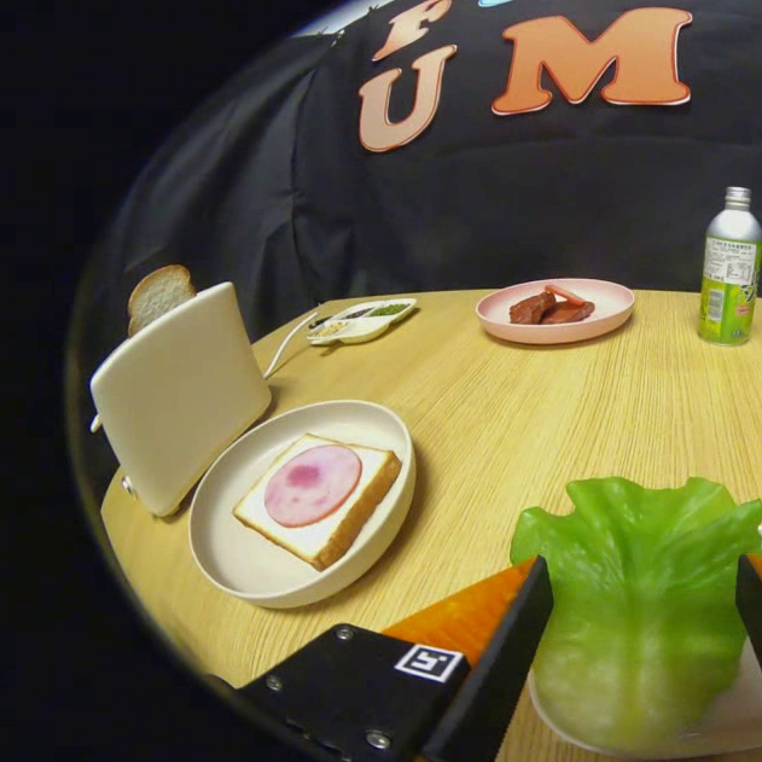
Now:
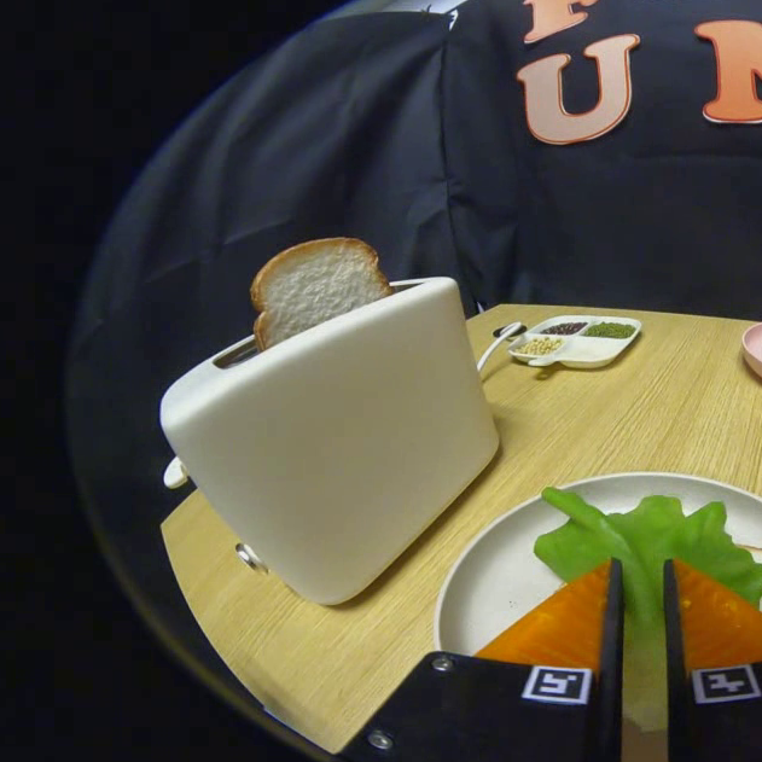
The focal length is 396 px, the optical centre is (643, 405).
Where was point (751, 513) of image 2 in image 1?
[386, 426]
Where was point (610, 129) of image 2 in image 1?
[419, 133]
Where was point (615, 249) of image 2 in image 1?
[422, 238]
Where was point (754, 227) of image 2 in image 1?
[532, 204]
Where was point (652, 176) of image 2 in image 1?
[449, 169]
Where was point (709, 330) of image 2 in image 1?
[478, 300]
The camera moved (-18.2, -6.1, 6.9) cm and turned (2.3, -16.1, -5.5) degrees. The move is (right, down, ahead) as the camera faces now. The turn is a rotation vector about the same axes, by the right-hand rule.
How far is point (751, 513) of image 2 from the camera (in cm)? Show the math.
Match in image 1: (386, 426)
Lens distortion: too large to triangulate
Estimated depth ≈ 22.5 cm
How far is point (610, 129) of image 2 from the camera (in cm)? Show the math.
Match in image 1: (419, 133)
Lens distortion: too large to triangulate
Estimated depth ≈ 61.5 cm
